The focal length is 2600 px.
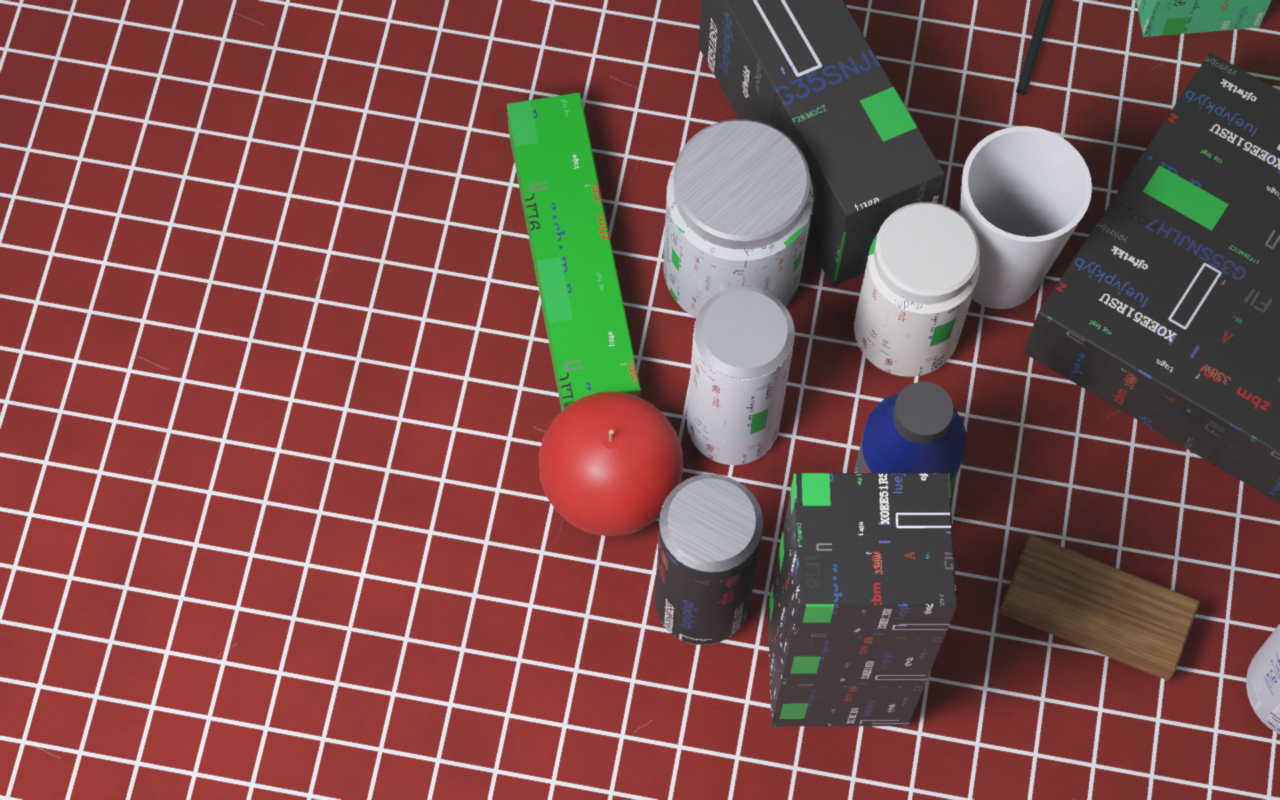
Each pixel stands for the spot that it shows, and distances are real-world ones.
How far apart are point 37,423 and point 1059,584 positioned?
584mm

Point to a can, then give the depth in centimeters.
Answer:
[707, 558], 131.6 centimeters

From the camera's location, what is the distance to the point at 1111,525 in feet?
4.817

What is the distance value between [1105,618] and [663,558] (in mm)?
258

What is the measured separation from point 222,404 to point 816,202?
0.359 metres

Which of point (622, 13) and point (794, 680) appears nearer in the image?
point (794, 680)

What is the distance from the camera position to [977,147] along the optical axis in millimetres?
1434

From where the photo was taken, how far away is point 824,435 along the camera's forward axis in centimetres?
148.7

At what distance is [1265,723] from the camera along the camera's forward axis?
141.8 cm

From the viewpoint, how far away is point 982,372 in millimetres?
1503

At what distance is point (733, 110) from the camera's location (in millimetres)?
1567

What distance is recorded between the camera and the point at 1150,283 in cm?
146.3

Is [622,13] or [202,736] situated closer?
[202,736]

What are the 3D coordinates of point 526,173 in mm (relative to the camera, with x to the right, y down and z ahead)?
(-66, -131, 1507)

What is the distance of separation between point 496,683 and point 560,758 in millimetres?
55

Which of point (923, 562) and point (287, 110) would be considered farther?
point (287, 110)

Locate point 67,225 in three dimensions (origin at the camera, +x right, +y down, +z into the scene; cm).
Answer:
(-33.7, -10.3, 153.1)

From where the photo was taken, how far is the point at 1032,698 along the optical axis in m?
1.429
